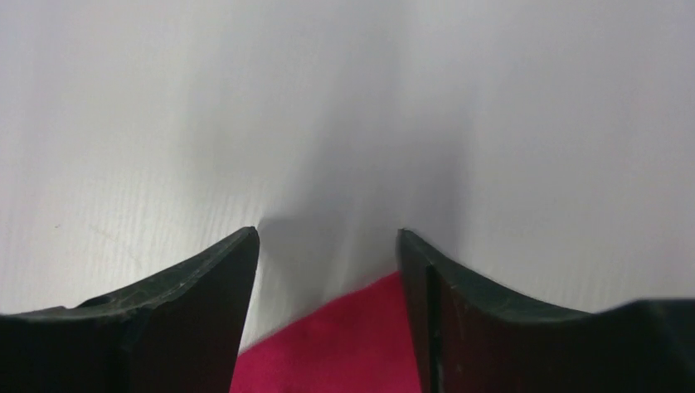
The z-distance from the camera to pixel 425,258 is eleven centimetres.
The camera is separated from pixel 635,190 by fifteen centimetres.
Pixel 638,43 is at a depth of fifteen centimetres.
